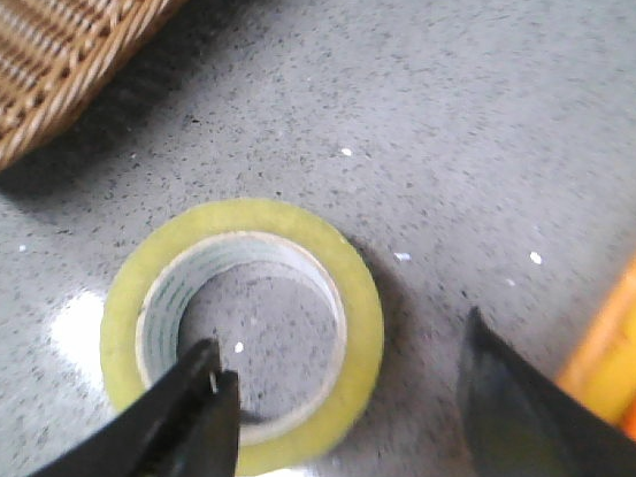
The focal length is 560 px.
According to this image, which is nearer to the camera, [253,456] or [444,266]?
[253,456]

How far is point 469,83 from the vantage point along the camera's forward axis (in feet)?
0.980

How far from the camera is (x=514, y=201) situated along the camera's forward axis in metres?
0.283

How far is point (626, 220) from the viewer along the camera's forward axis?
0.919 ft

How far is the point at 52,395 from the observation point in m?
0.266

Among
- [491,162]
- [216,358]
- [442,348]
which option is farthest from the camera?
[491,162]

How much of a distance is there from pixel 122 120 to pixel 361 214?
5.25 inches

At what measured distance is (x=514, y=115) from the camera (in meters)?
0.294

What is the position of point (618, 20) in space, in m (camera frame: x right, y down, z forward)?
(0.165, -0.120, 0.306)

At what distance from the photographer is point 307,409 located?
21.9cm

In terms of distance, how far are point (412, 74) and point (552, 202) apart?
0.099 metres

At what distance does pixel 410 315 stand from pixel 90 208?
166 millimetres

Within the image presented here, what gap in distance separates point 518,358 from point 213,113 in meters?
0.235

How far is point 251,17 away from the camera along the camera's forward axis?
309 millimetres

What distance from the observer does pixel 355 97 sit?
298 millimetres

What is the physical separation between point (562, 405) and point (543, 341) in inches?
7.83

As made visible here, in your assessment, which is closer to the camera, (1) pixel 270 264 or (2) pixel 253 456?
(2) pixel 253 456

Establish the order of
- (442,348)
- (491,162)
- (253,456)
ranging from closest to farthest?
(253,456) < (442,348) < (491,162)

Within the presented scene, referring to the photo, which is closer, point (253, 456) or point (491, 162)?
point (253, 456)

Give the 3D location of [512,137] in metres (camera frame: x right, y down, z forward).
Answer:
(0.101, -0.053, 0.291)

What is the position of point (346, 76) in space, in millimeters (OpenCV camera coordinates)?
(15, -87, 301)

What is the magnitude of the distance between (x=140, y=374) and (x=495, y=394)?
16.3 centimetres

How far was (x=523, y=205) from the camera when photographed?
0.283 m
